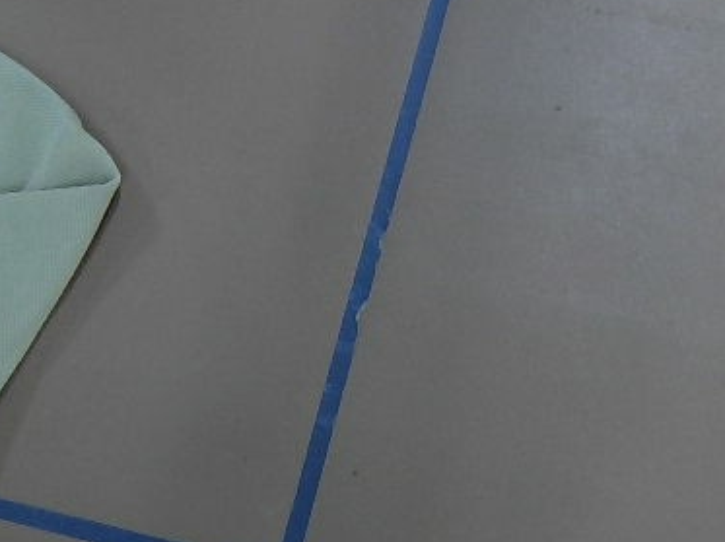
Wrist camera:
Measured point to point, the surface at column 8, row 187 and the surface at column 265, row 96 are 14 centimetres apart.
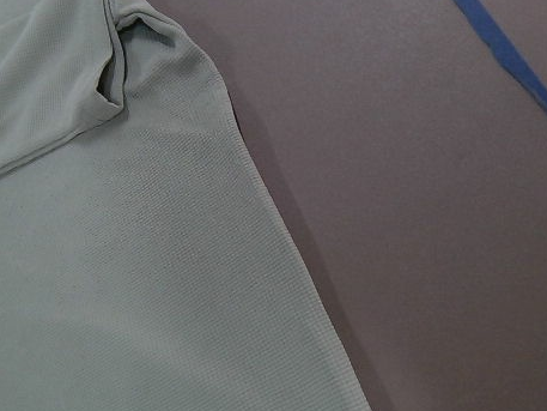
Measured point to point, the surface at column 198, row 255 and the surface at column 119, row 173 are 8 centimetres apart.
